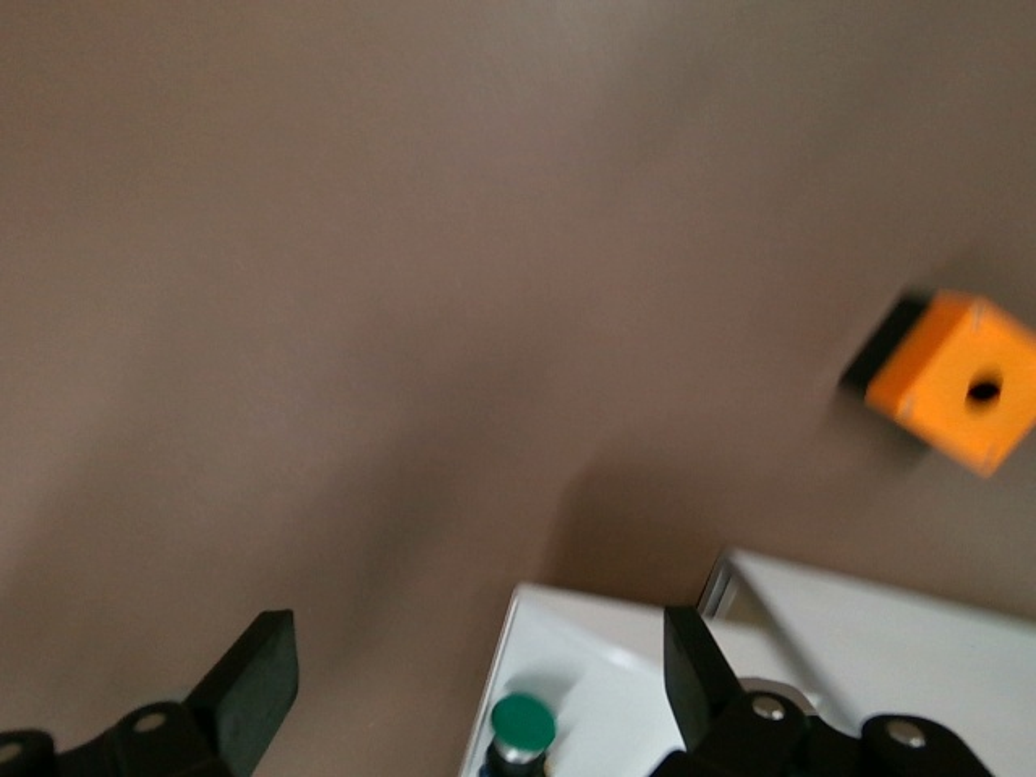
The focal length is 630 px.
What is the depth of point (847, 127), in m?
0.366
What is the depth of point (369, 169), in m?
0.361
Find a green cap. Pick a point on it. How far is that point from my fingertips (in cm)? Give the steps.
Where the fingertips would meet: at (480, 619), depth ≈ 16.4 cm
Green cap: at (526, 724), depth ≈ 40.4 cm
Forward = object depth - fingertip depth = 40.4 - 16.4 = 24.0 cm
Right of the fingertips ≈ 1.4 cm
Down from the fingertips ≈ 15.7 cm
Total distance = sqrt(forward^2 + right^2 + down^2) = sqrt(24.0^2 + 1.4^2 + 15.7^2) = 28.7 cm
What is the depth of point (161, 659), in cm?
45.5
